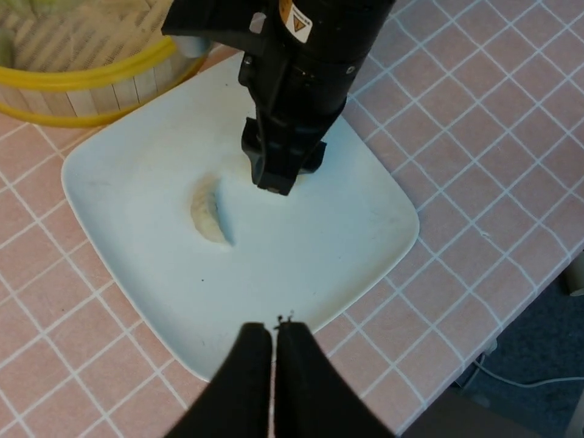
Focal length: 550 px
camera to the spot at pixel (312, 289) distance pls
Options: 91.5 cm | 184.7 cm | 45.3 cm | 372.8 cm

45.3 cm

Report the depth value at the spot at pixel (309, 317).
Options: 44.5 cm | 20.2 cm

44.5 cm

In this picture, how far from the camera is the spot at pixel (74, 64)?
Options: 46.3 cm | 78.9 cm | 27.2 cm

46.3 cm

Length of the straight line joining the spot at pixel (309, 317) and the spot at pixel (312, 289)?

2.3 cm

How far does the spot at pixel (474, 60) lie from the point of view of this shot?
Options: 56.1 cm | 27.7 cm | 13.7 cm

56.1 cm

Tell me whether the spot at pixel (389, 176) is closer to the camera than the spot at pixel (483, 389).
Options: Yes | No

Yes

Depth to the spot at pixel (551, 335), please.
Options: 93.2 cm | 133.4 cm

133.4 cm

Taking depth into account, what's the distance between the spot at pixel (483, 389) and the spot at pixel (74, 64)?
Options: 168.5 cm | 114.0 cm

114.0 cm

